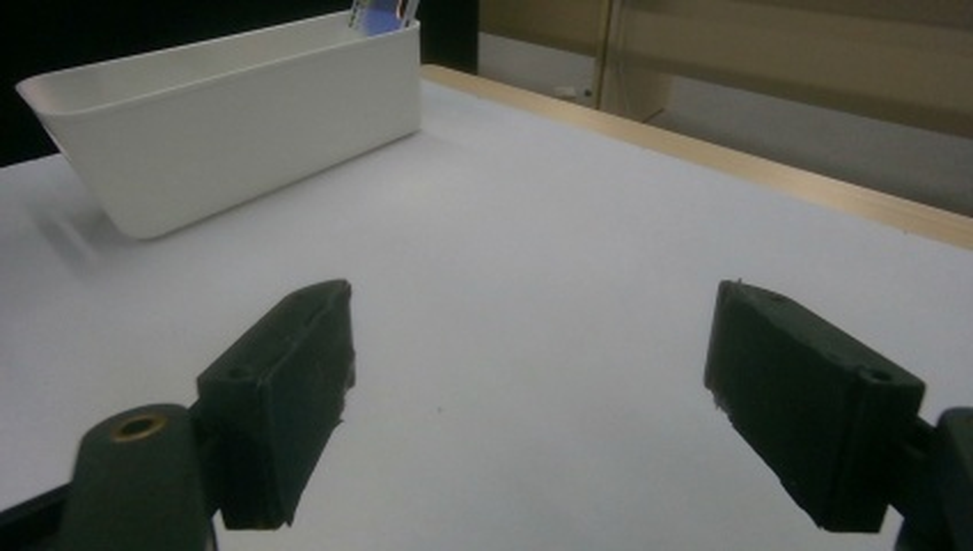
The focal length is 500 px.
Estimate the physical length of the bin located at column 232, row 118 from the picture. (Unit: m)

0.253

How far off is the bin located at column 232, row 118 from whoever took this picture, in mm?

337

